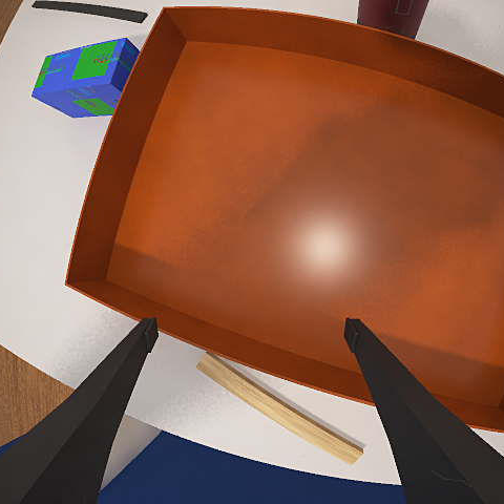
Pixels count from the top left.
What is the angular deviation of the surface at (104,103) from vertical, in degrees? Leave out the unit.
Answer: 0
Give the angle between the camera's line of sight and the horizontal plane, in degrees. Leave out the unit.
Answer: 78
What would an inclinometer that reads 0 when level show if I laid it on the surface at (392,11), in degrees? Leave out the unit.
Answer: 90
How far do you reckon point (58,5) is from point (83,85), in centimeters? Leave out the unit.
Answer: 24.0
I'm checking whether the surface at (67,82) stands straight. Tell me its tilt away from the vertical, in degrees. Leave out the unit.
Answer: 89
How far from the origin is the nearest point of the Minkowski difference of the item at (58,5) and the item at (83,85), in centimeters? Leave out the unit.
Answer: 6.2
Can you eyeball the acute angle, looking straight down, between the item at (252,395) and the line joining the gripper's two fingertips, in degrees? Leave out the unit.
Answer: 33
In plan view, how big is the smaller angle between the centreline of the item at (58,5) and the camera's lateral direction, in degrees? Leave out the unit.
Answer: 31
